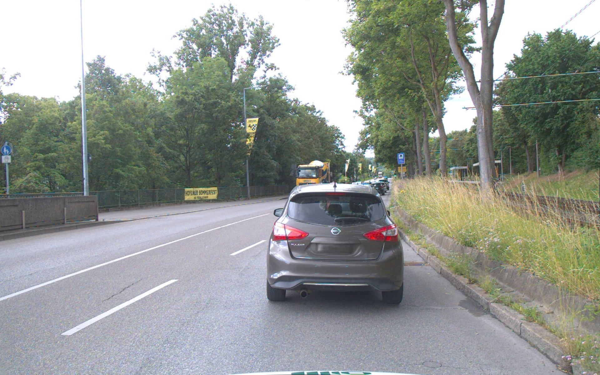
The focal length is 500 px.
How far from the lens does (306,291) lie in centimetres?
603

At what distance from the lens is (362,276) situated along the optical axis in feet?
19.5

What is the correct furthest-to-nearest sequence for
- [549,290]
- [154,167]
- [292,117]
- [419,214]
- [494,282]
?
[292,117], [154,167], [419,214], [494,282], [549,290]

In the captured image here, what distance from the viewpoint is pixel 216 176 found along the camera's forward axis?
47.8 metres

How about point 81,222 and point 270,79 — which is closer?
point 81,222

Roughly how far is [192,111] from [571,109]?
3206cm

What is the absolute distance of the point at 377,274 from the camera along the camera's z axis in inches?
232

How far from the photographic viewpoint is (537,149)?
53.9 m

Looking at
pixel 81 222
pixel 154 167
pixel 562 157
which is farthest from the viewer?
pixel 562 157

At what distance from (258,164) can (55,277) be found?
47.0 metres

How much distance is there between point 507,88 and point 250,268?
52702 mm

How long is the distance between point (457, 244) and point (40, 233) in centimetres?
1197

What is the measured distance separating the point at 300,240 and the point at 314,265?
1.23ft

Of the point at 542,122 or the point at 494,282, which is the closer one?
the point at 494,282

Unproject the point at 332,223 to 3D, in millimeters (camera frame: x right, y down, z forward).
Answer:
(338, 450, 6085)

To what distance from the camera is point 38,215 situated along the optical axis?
51.6ft

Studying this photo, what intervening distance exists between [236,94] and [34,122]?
2473 centimetres

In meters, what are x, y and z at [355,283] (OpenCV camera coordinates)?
(0.59, 1.11, 5.93)

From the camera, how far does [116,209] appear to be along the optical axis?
30534mm

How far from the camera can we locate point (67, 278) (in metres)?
8.15

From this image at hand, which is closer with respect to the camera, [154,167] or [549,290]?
[549,290]

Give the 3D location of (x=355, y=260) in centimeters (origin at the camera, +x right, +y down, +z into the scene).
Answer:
(60, 86, 602)

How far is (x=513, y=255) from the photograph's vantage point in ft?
22.7
